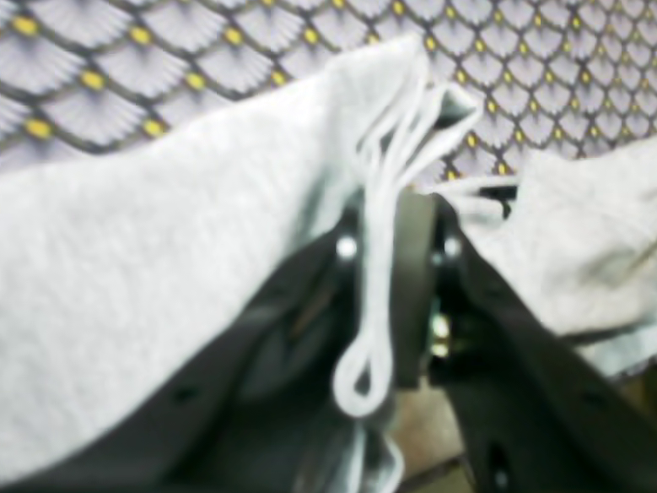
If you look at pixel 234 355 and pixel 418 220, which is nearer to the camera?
pixel 234 355

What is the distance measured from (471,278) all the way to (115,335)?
12.7 cm

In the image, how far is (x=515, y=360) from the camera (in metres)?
0.07

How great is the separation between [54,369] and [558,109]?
0.947 ft

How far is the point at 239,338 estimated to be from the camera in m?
0.07

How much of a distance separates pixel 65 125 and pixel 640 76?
35.3cm

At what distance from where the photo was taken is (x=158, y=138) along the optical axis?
0.611 ft

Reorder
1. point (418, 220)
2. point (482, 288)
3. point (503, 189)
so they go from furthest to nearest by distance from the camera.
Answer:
1. point (503, 189)
2. point (418, 220)
3. point (482, 288)

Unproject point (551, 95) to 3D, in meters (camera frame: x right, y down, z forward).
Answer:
(0.141, -0.095, 0.273)

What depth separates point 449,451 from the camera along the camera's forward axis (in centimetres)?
23.9

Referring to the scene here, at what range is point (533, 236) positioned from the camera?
236 mm

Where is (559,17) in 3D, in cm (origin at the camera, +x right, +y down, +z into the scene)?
(15.0, -14.9, 28.2)

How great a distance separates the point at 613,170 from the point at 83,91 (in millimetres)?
284

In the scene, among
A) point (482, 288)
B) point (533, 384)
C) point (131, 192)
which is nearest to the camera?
point (533, 384)

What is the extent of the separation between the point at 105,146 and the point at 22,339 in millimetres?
74

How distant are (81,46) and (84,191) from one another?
0.06 metres

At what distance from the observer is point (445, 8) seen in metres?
0.25

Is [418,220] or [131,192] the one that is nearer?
[418,220]

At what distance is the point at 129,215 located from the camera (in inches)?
6.64

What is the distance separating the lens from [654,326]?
0.28 metres

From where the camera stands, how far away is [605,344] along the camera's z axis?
268 millimetres

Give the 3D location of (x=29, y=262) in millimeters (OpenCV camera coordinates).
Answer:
(-94, 5, 158)

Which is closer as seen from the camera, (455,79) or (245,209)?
(245,209)
